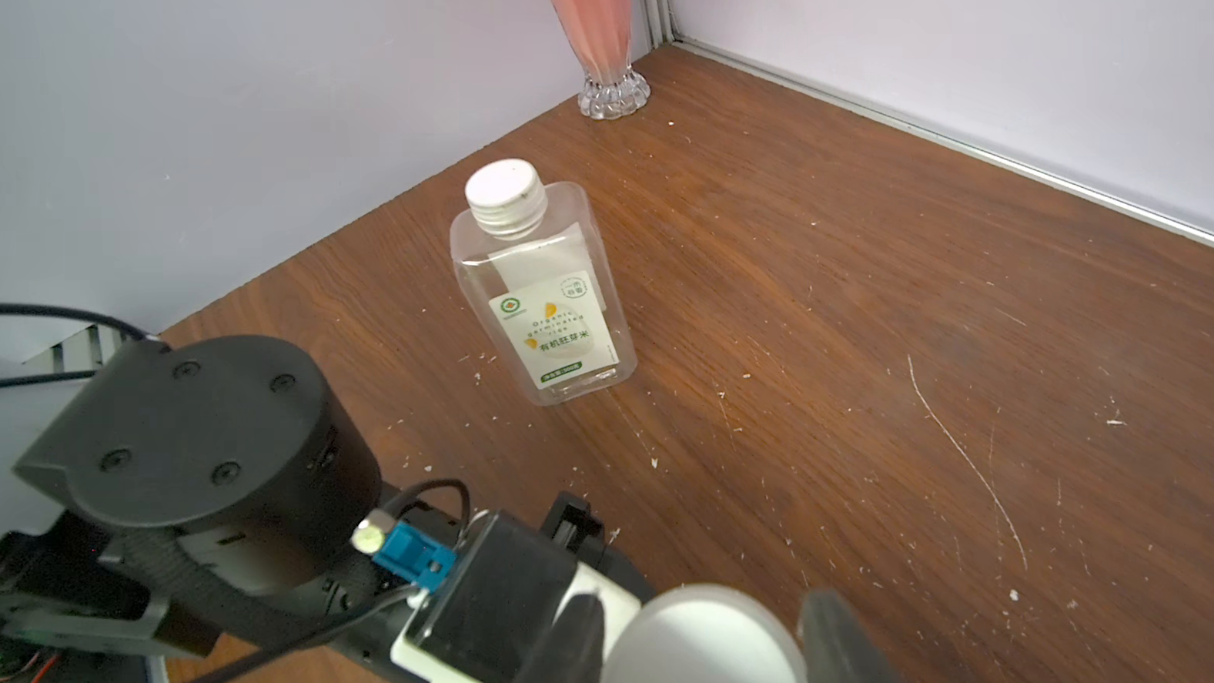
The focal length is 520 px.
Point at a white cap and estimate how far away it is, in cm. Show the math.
Location: (504, 186)
Opposite edges: (489, 163), (524, 233)
Apparent size = sqrt((524 - 489)^2 + (233 - 163)^2) = 78 px
Physical size ≈ 4.3 cm
Distance = focal length * physical size / apparent size = 520 * 4.3 / 78 = 28.7 cm
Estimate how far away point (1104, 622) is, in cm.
26.8
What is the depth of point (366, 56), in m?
0.53
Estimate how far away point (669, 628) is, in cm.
8.5
